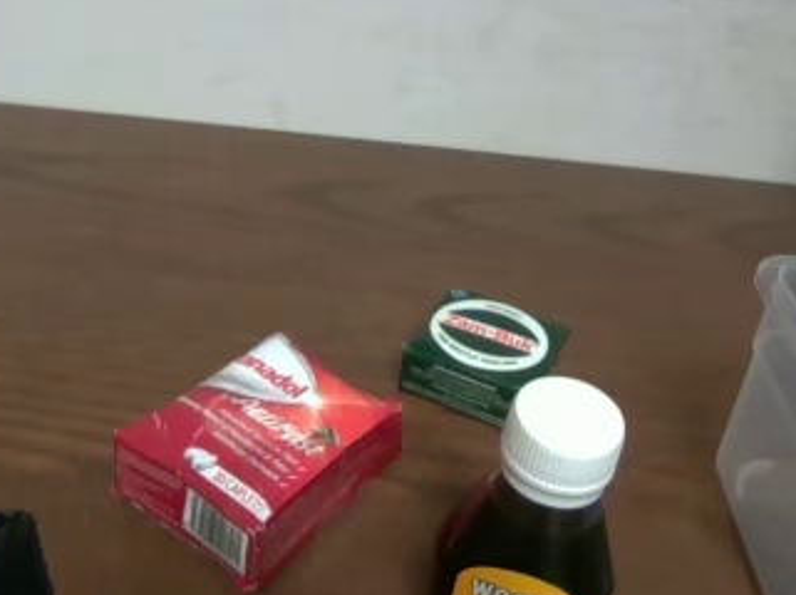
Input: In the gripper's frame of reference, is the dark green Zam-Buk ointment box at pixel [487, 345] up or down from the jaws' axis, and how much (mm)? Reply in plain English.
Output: For the arm to point straight at the dark green Zam-Buk ointment box at pixel [487, 345], its up/down shift in the gripper frame is 126 mm down.
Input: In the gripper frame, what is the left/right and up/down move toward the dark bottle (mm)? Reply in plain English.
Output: The move is 31 mm to the right and 108 mm down.
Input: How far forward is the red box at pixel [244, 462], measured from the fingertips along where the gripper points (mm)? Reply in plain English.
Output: Roughly 150 mm.
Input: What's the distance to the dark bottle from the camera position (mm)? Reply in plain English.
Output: It's about 222 mm away.
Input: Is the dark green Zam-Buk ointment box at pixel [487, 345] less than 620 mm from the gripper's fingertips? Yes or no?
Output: Yes
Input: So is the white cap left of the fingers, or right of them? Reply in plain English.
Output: I'm going with right.
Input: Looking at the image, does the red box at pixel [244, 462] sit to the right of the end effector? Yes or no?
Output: No
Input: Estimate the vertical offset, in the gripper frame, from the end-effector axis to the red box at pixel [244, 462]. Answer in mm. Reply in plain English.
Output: The gripper's vertical error to the red box at pixel [244, 462], expressed in its own frame, is 114 mm down.
